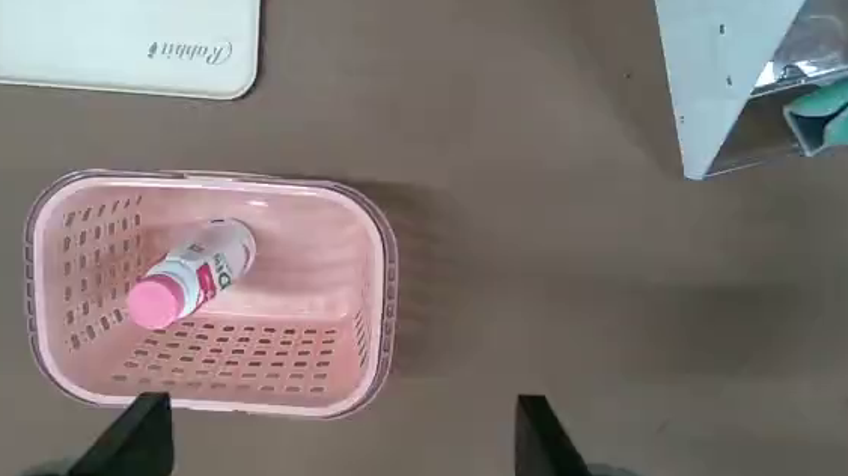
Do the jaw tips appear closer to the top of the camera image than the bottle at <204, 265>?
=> No.
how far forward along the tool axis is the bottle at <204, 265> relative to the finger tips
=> Around 32.7 centimeters to go.
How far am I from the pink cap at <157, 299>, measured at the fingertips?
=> Around 31.9 centimeters, I'd say.
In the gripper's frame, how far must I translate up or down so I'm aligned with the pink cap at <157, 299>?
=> You'd move 4.8 centimeters down.
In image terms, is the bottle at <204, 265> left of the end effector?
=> yes
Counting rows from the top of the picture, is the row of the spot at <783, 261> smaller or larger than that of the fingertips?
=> The row number is smaller for the spot at <783, 261>.
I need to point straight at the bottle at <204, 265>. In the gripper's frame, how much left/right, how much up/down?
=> The gripper should go 14.3 centimeters left and 3.5 centimeters down.
